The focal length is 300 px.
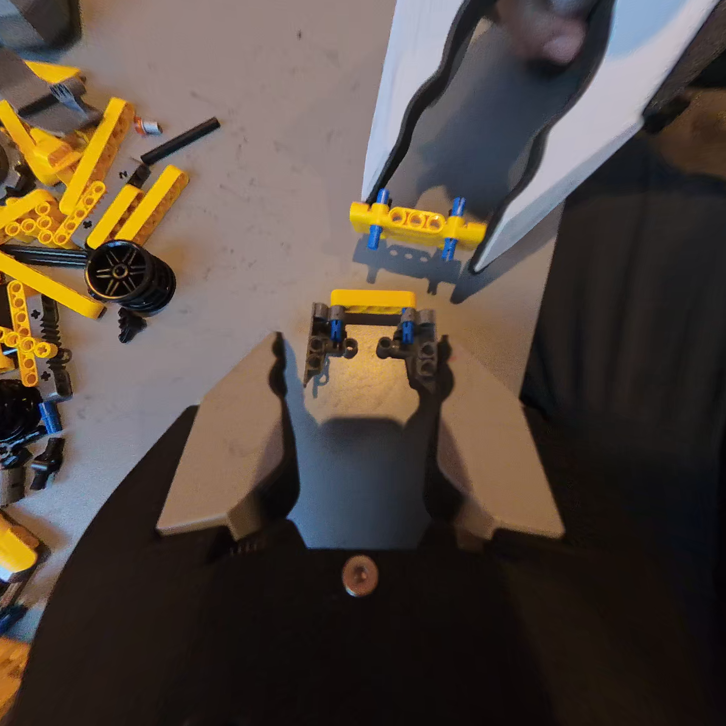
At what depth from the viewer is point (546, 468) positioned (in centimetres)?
7.2

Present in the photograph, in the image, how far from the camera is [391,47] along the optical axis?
0.104 m

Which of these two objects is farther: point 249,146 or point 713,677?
point 713,677

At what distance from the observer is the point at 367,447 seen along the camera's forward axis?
152mm

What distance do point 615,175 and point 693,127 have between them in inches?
44.05

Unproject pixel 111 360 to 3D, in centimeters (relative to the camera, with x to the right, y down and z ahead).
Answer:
(-13.0, -0.1, 15.7)

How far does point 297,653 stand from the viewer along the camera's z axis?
4.2cm

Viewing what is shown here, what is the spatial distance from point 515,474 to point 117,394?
0.595ft

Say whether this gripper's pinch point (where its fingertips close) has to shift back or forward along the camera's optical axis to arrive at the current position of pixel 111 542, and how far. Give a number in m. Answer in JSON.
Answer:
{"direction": "back", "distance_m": 0.095}

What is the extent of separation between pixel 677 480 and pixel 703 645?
105mm

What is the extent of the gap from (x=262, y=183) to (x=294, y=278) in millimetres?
58

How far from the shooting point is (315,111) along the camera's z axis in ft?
0.570

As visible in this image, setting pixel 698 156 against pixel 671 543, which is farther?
pixel 698 156

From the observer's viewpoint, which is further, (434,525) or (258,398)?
(258,398)

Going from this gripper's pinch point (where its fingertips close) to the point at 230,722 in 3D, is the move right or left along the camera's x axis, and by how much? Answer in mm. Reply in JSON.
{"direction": "left", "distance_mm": 16}

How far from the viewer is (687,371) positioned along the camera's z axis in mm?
229

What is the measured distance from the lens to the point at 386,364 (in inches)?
6.17

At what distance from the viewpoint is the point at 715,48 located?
0.083 meters

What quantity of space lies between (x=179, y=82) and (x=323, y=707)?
0.267 meters

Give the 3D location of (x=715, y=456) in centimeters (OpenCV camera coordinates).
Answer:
(25.0, 6.6, 21.6)

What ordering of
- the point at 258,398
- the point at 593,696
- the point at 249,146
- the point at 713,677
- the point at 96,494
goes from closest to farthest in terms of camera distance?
the point at 593,696, the point at 258,398, the point at 96,494, the point at 249,146, the point at 713,677

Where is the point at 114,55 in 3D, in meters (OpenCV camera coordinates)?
(-0.145, -0.180, 0.178)

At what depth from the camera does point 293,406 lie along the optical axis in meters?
0.154

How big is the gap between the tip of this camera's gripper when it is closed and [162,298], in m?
0.104

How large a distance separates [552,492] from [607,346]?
0.243 meters

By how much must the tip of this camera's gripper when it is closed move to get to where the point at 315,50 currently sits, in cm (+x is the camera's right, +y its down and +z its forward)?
(-2.8, -16.8, 2.6)

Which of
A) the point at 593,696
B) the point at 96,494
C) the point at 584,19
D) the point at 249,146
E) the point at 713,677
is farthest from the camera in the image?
the point at 713,677
